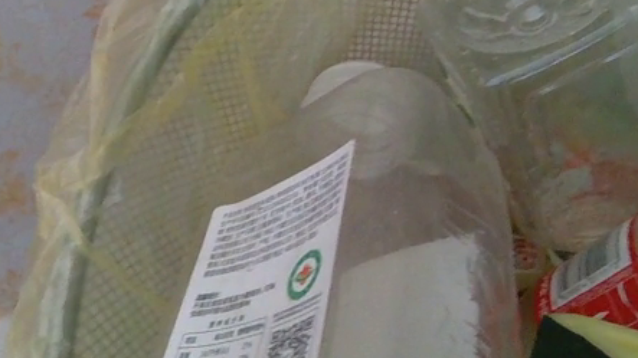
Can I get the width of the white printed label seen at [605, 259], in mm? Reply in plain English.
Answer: My estimate is 11 mm.
